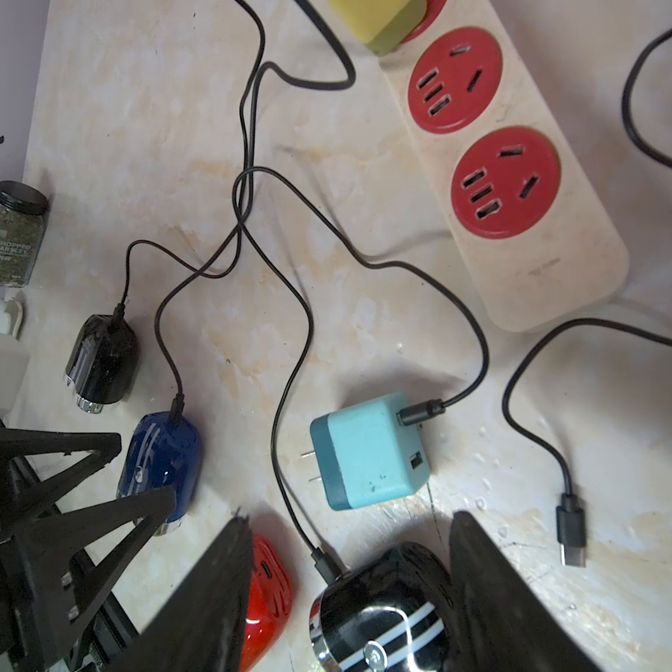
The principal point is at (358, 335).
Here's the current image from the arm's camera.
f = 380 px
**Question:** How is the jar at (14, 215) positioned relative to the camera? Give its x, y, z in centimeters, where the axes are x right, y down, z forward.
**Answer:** [-35.8, -10.6, 40.2]

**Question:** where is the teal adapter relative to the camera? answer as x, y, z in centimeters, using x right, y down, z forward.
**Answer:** [0.9, 5.3, 16.7]

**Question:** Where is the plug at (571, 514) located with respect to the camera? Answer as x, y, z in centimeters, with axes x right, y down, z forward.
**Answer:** [8.4, 6.8, 14.3]

